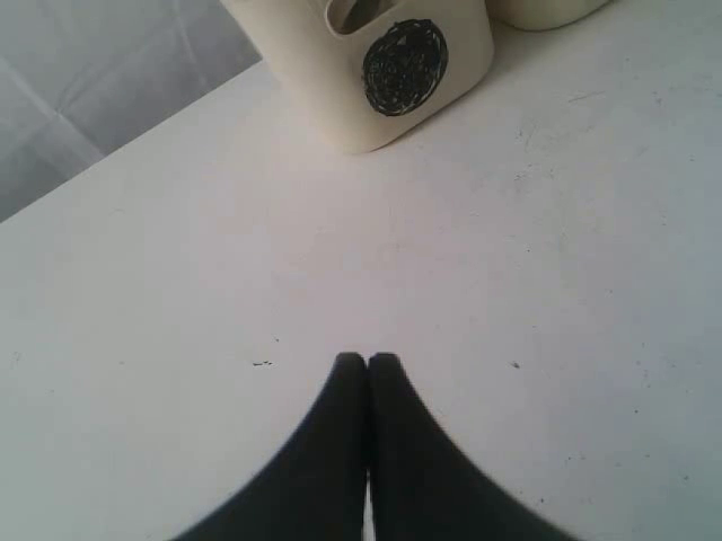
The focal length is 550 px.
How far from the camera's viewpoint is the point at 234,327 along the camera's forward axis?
0.369 meters

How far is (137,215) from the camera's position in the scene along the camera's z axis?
0.552 m

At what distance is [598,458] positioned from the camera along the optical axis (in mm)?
219

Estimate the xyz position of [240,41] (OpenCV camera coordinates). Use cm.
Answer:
(-15.1, -26.0, 71.0)

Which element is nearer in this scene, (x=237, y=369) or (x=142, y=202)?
(x=237, y=369)

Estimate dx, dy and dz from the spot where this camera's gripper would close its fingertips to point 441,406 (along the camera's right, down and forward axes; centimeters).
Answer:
(3.7, 4.4, 14.4)

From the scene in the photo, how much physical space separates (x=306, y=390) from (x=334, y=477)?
23.9cm

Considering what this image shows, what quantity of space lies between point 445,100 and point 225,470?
0.972 feet

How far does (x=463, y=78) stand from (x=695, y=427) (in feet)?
0.943

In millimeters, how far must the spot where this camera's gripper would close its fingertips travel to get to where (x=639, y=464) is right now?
148

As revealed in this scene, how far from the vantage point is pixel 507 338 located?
274 millimetres

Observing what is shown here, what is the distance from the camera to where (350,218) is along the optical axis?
0.396m

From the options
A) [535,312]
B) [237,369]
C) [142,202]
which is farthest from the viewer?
[142,202]

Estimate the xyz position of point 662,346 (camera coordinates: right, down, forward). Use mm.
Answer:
(129, 43, 239)

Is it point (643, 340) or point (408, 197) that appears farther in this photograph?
point (408, 197)

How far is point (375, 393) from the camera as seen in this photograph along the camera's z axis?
96mm

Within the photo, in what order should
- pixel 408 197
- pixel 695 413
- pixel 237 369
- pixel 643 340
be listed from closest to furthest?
pixel 695 413 < pixel 643 340 < pixel 237 369 < pixel 408 197

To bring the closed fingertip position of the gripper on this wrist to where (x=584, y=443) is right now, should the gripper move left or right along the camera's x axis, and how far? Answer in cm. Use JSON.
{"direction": "right", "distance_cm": 8.9}

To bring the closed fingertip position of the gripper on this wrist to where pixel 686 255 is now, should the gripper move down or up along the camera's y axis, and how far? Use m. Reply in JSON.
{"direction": "up", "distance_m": 0.027}

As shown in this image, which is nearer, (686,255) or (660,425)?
(660,425)

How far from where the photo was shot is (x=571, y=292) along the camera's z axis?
0.276 m

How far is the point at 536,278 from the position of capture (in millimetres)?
291

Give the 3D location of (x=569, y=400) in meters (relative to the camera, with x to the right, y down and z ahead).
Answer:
(0.090, 0.067, 0.240)

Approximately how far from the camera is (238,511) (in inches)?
2.52

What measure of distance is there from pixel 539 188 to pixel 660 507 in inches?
7.32

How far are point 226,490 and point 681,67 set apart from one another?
367 mm

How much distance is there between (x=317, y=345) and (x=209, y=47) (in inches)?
20.29
